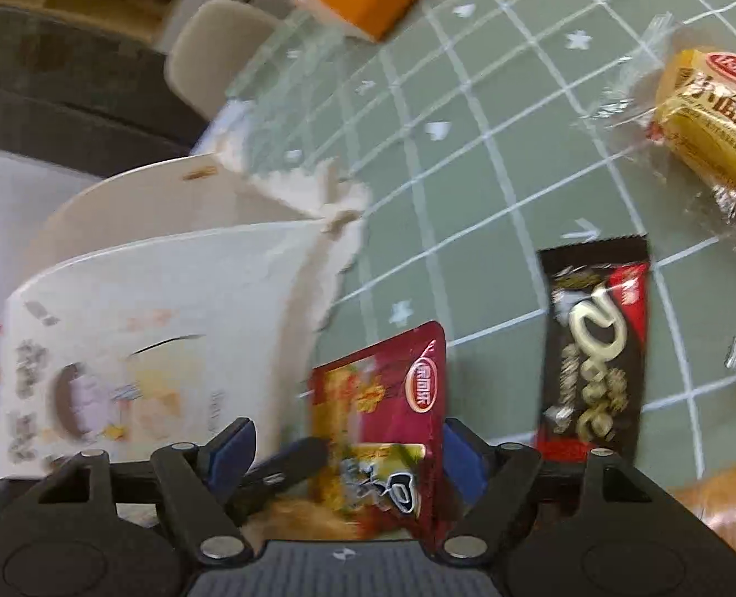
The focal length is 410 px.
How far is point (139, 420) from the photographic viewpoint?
0.748 feet

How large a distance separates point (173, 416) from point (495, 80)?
279 millimetres

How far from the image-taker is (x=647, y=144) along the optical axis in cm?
13.3

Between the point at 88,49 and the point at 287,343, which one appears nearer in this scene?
the point at 287,343

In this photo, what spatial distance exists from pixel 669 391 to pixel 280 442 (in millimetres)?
232

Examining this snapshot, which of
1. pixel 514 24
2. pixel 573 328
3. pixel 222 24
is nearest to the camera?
pixel 573 328

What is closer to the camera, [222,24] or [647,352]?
[647,352]

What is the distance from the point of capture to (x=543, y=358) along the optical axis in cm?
15.0

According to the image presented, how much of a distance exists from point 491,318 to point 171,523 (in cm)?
14.9

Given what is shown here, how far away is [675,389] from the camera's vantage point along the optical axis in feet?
0.360

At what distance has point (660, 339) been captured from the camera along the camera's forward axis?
119 mm

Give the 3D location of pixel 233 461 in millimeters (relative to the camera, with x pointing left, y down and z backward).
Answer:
(38, 46, -105)

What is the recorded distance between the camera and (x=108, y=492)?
6.1 centimetres

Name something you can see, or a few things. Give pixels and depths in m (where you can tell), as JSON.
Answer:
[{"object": "box", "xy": [151, 353], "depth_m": 0.237}, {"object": "green grid tablecloth", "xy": [477, 177], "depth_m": 0.198}, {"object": "chair", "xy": [217, 56], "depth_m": 0.991}, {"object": "yellow wrapped cake", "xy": [715, 121]}, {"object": "black chocolate bar", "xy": [593, 353], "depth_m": 0.129}]

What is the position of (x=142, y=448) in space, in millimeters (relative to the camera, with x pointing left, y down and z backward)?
(145, 95, -225)

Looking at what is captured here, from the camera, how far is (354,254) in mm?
255

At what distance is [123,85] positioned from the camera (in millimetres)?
1222

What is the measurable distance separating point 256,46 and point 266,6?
0.561ft
